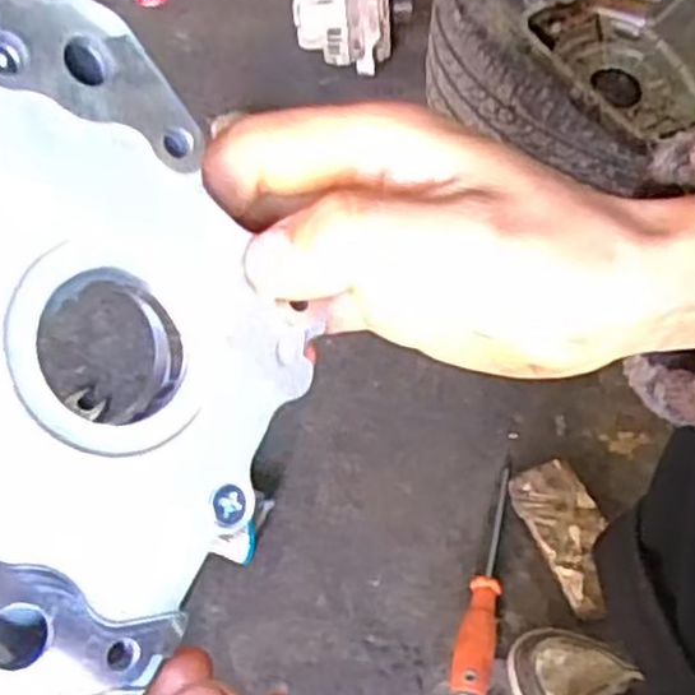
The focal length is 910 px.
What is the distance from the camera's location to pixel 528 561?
2.721 feet

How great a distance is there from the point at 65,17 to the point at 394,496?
69.5cm

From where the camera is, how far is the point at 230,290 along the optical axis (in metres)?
0.24

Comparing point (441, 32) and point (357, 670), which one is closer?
point (357, 670)

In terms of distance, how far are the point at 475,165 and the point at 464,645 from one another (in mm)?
595

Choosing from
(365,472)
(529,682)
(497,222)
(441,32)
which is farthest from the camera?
(441,32)

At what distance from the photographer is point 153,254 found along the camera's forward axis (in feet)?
0.76

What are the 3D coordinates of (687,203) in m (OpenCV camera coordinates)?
(0.099, -0.041, 0.264)

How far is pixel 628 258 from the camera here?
0.797 feet

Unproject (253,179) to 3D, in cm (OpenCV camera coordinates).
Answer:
(-2.5, -4.5, 25.4)

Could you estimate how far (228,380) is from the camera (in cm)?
24.1

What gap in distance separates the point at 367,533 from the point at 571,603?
0.642ft

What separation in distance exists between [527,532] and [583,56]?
46.7cm

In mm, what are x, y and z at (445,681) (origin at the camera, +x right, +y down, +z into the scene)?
(86, 290, 765)

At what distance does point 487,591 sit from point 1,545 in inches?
25.40

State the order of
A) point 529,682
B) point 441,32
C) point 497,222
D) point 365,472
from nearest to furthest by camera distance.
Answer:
point 497,222 → point 529,682 → point 365,472 → point 441,32

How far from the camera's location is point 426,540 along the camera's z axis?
85.1cm

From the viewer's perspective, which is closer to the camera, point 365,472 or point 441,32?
point 365,472

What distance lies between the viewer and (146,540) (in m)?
0.23

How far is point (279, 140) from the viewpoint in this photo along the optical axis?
25.4cm

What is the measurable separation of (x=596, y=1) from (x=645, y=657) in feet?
2.13

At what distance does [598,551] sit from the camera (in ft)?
2.04
